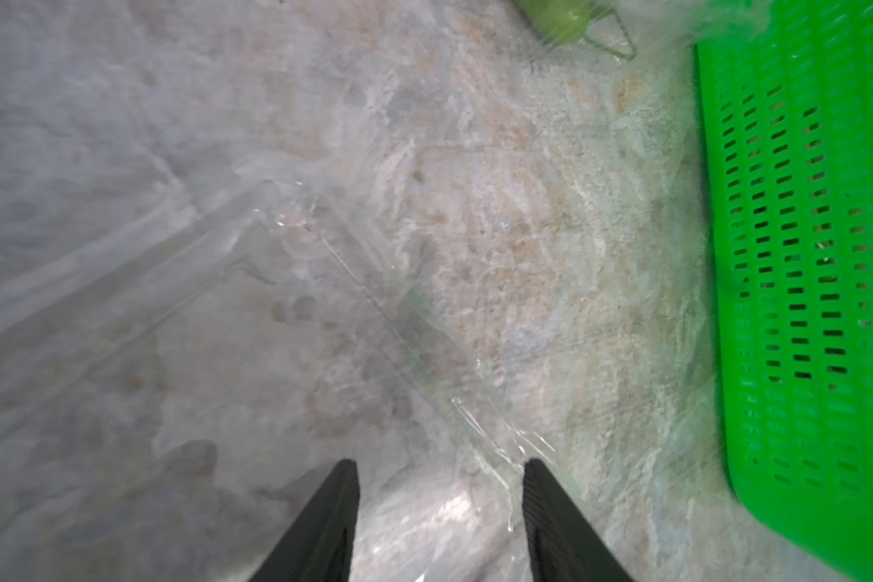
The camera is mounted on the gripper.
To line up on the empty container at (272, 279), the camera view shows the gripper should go up.
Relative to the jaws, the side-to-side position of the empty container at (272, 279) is 54 mm to the left.
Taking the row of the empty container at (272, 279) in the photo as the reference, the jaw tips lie below it.
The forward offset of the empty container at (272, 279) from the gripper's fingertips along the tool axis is 38 mm.
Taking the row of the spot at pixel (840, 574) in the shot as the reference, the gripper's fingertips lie above it.
